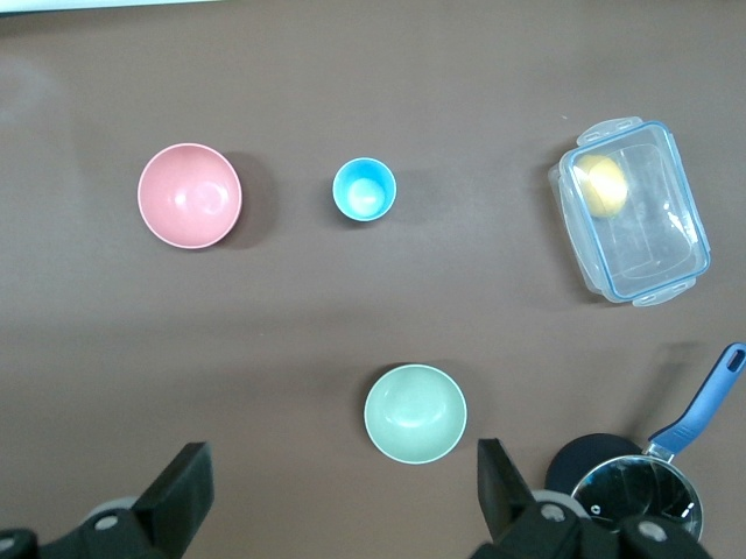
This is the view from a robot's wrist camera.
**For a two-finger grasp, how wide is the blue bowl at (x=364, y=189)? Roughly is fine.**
Probably around 8 centimetres.

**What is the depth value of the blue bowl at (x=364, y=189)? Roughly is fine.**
About 61 centimetres from the camera.

